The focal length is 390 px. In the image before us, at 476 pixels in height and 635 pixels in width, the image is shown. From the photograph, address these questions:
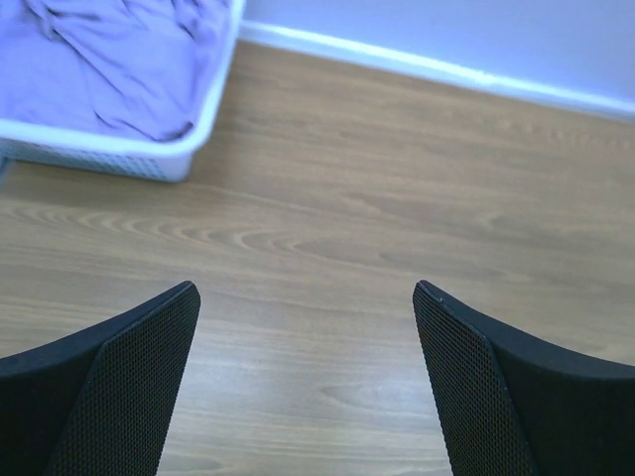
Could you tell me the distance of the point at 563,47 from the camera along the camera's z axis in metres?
0.551

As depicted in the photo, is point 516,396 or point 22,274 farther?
point 22,274

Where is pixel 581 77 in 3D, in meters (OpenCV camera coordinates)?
(0.405, -0.257, 0.594)

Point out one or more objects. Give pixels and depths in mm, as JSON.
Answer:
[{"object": "lilac cloth", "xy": [109, 59], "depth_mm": 403}, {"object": "basket", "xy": [213, 109], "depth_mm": 355}]

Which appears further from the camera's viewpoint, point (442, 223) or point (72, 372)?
point (442, 223)

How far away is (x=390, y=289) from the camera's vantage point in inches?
16.53

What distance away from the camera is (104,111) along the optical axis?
1.314 feet

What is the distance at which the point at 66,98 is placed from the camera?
0.402m

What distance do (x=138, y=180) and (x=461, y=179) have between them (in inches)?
15.49

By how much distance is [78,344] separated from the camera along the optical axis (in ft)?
0.283

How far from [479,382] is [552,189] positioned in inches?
20.82

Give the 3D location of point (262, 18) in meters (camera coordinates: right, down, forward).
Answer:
(-0.082, -0.316, 0.540)

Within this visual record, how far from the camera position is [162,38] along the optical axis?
1.346 feet

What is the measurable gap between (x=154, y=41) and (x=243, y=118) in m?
0.126

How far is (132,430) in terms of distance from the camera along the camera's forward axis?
98 mm

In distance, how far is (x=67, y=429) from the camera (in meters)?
0.073

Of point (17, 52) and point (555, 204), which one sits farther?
point (555, 204)

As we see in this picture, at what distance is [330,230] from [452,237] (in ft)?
0.488
